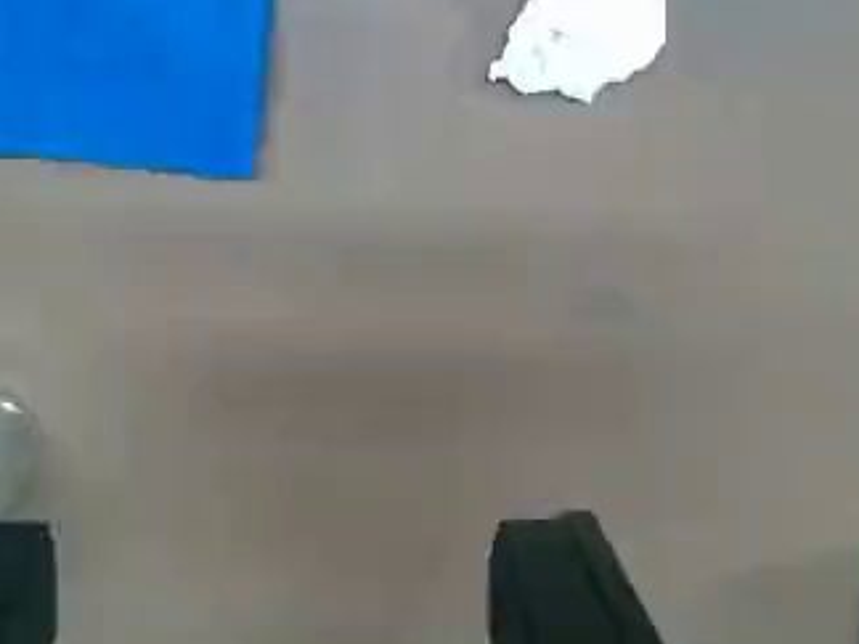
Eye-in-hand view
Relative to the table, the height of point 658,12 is 2.8 centimetres.
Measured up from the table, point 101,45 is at 3.4 centimetres.
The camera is 58.2 centimetres above the table.
